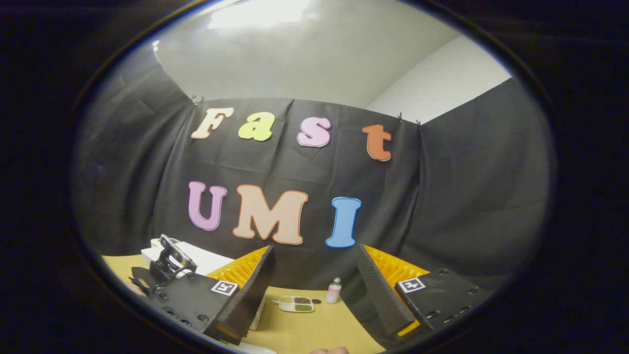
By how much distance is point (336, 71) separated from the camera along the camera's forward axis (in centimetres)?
130.4

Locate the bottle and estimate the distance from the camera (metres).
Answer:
[334, 291], 0.581 metres

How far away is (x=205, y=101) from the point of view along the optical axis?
855 millimetres

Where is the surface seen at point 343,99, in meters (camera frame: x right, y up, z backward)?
(0.376, 1.211, -1.811)

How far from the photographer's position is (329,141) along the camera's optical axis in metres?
0.899

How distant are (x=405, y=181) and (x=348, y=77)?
142.0cm

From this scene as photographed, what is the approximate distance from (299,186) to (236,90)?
192.3cm

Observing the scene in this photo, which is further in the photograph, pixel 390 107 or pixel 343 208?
pixel 390 107

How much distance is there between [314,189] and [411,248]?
0.712 metres

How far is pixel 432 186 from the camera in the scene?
73.0cm

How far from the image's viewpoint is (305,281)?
2.366ft

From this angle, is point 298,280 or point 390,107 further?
point 390,107

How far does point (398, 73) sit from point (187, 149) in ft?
6.476

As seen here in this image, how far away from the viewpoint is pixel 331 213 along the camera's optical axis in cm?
82.1

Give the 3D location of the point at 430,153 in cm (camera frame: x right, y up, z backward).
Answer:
(72.6, 19.4, -78.5)

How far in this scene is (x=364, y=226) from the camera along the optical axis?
830mm

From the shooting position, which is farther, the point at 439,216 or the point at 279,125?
the point at 279,125

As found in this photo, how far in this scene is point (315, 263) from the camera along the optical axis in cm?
75.4
